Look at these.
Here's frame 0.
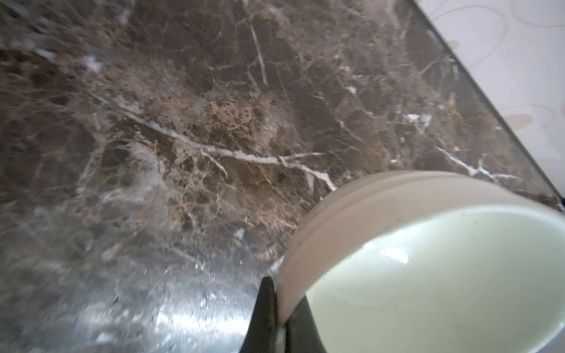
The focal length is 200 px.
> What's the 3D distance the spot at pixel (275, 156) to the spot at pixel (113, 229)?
12.2 centimetres
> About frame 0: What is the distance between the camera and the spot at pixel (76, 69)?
11.3 centimetres
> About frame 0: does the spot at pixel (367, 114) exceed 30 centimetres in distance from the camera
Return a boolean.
false
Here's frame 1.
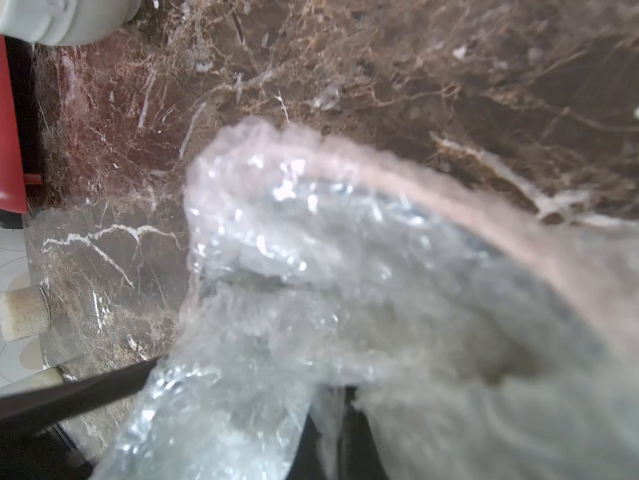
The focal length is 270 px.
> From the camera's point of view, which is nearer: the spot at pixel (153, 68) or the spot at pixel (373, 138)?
the spot at pixel (373, 138)
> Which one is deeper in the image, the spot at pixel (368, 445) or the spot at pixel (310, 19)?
the spot at pixel (310, 19)
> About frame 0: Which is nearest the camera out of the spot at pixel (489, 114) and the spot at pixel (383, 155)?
the spot at pixel (383, 155)
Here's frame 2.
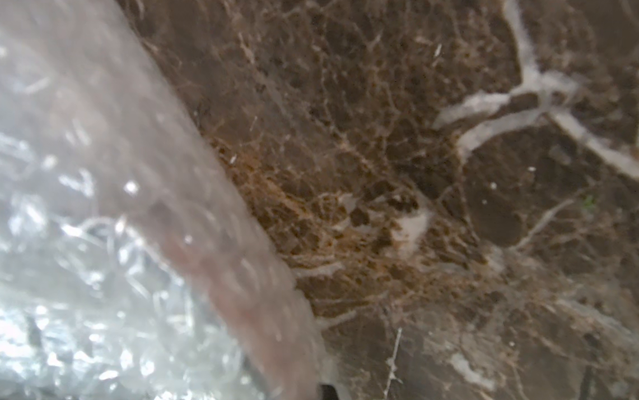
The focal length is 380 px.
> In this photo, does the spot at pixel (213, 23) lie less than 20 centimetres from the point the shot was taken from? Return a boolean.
true
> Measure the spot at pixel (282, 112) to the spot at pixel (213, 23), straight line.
3.1 centimetres
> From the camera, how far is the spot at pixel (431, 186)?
11.0 centimetres
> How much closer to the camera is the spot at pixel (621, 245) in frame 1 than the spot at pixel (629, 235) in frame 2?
3.1 centimetres
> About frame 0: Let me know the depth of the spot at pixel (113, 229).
12.8 centimetres
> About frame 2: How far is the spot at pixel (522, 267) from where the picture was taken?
11.2 centimetres
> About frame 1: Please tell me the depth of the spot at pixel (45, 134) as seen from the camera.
31.1 centimetres
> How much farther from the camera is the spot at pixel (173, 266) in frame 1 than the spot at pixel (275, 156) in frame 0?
4.1 centimetres
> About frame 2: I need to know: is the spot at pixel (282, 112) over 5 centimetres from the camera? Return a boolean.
true
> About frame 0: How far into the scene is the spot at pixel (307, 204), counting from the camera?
18.6 centimetres
